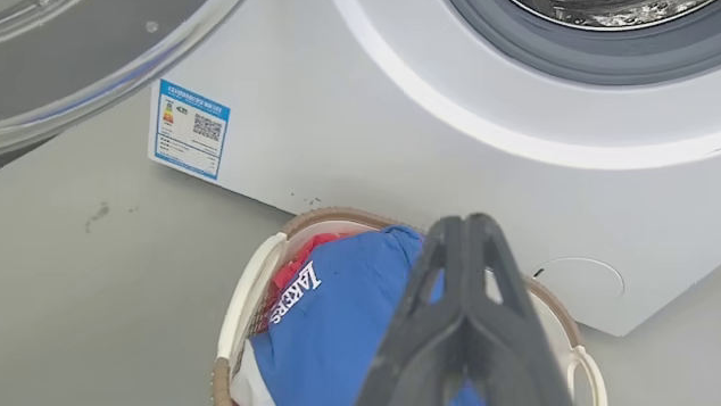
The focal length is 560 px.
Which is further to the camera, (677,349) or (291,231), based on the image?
(677,349)

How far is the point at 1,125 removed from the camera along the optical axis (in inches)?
9.25

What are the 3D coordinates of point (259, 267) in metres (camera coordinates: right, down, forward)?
(-0.074, 0.049, 0.445)

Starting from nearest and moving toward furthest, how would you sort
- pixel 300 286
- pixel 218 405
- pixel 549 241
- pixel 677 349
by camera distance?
pixel 218 405, pixel 300 286, pixel 549 241, pixel 677 349

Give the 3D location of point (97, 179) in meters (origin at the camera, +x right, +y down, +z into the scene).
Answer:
(-0.279, -0.026, 0.661)

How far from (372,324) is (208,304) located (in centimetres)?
19.7

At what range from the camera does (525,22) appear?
454 mm

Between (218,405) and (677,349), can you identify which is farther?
(677,349)

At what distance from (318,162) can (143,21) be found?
30.9 centimetres

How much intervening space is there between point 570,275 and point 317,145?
1.047 ft

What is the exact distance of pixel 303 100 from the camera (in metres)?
0.539

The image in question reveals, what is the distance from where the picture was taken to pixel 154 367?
0.543 m

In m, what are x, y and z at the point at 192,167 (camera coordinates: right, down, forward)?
(-0.178, -0.038, 0.648)

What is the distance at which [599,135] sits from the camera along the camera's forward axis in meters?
0.493

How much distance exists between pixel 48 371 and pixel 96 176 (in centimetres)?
22.3

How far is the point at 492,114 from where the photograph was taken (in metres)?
0.509

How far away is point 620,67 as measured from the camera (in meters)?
0.447

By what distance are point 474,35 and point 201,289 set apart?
1.206ft

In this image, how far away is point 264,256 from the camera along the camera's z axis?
445 millimetres

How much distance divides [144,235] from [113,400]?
175 mm

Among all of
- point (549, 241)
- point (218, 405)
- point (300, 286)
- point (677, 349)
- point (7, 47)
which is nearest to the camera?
point (7, 47)

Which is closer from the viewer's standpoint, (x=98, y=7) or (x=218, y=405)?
(x=98, y=7)

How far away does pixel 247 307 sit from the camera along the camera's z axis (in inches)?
17.77
